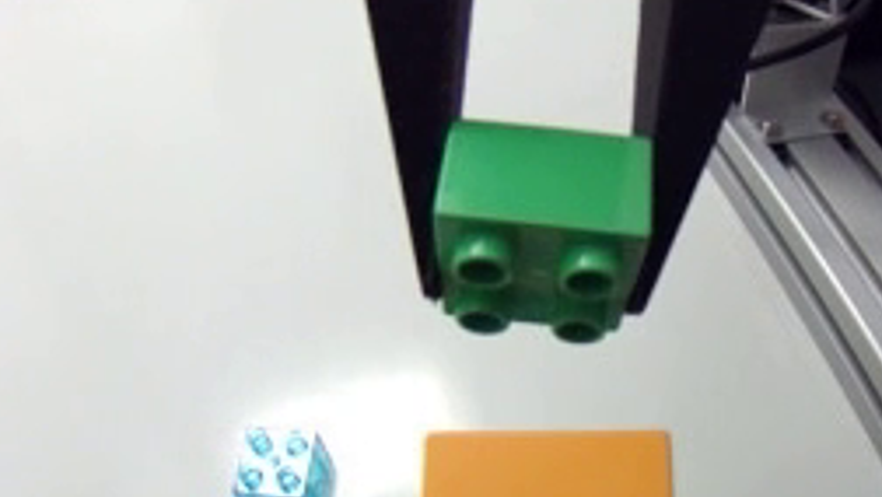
Let's figure out how wide the small green plastic duplo brick is. Answer in centimetres.
Answer:
3.0 cm
How far is the small green plastic duplo brick from me, looking through this camera (centimetres)?
Answer:
11.1 cm
